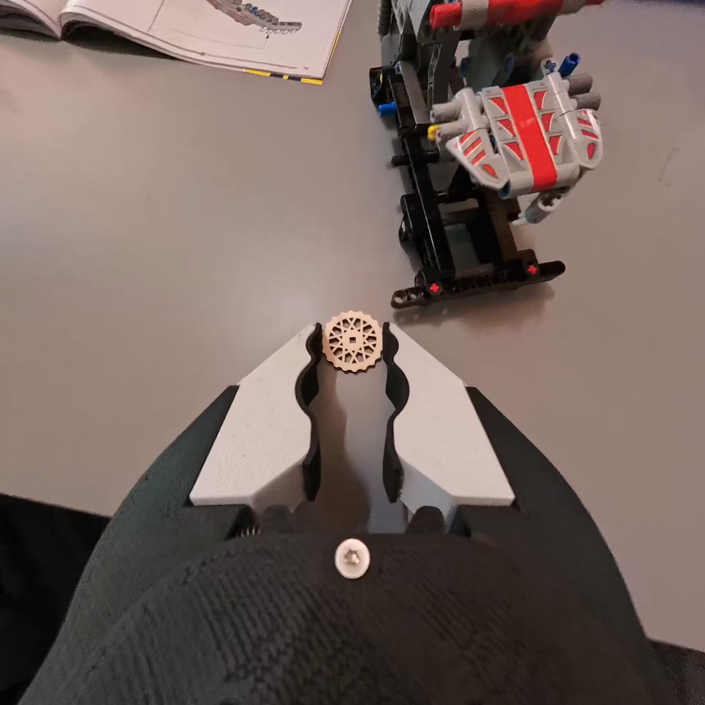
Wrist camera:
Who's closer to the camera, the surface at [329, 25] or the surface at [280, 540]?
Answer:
the surface at [280, 540]
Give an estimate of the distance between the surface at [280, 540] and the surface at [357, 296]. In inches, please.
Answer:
roughly 5.0 inches
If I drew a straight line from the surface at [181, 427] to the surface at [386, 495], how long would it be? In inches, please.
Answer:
roughly 4.1 inches
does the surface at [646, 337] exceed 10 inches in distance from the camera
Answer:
no
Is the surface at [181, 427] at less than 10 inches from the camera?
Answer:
yes
